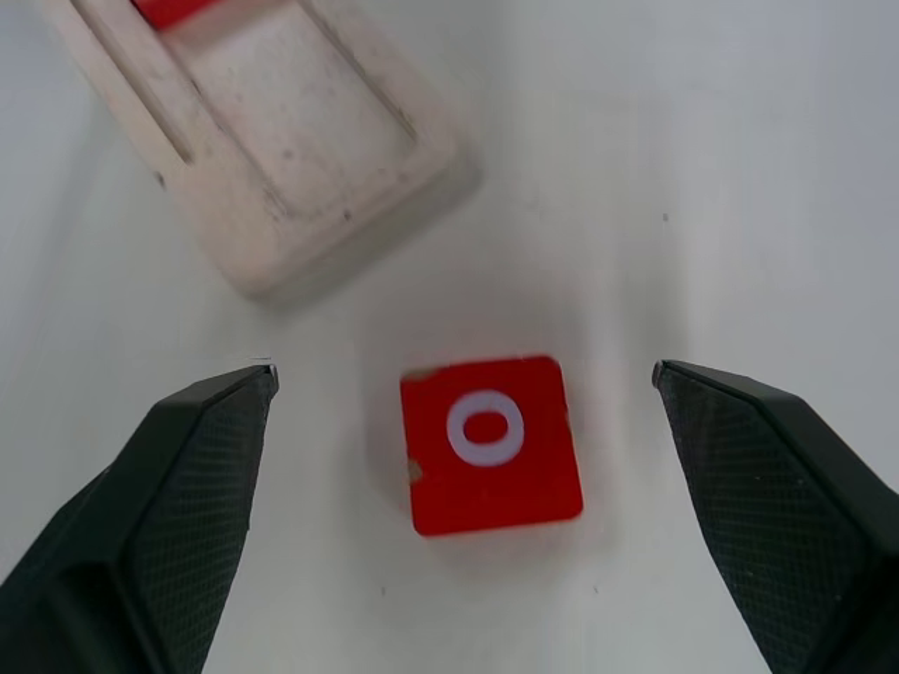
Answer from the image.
[request] Before I do anything, I need to know how wide the block is. No need to be exact.
[reply] About 32 millimetres.
[request] Give me the range from the camera to the block. No need to be exact.
[reply] About 108 millimetres.
